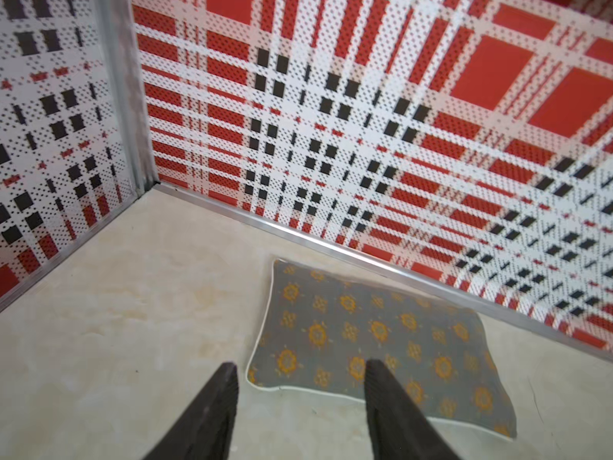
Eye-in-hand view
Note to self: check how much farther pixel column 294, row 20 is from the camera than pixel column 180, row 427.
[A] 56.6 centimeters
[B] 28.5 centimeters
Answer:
B
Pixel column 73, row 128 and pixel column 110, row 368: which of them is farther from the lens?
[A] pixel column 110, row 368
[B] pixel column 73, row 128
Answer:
B
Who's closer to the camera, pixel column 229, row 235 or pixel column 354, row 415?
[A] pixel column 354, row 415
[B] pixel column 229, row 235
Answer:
A
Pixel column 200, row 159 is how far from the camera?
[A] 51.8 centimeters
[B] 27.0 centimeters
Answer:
A
